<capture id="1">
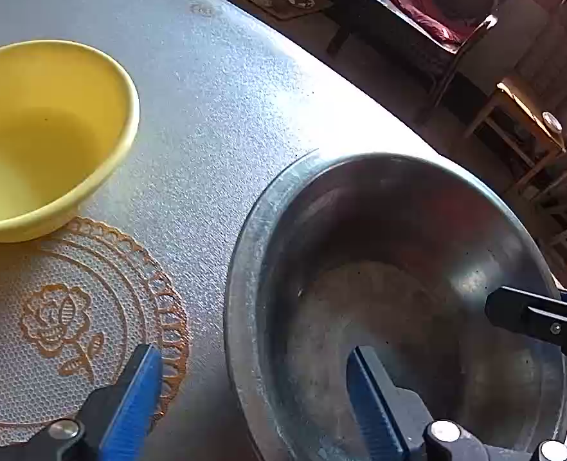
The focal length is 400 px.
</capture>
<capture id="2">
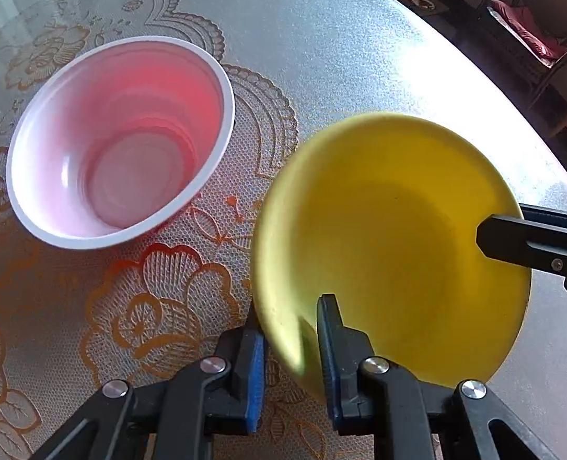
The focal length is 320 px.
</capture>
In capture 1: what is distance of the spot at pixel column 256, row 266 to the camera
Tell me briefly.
Looks like 4.8 in.
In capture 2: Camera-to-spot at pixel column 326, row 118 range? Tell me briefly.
Depth: 7.7 in.
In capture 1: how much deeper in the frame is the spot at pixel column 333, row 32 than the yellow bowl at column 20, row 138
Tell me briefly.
Just about 68.8 in.
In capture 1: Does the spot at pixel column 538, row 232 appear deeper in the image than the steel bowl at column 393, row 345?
Yes.
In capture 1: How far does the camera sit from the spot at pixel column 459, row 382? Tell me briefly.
Its depth is about 7.2 in.
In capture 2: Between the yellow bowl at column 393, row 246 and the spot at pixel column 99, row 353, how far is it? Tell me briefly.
Around 6.1 in.
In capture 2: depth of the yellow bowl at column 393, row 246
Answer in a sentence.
The camera is 5.6 in from the yellow bowl at column 393, row 246.
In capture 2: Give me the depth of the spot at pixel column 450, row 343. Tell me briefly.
4.9 in from the camera.
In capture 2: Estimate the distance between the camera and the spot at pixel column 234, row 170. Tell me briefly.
Close to 7.0 in.
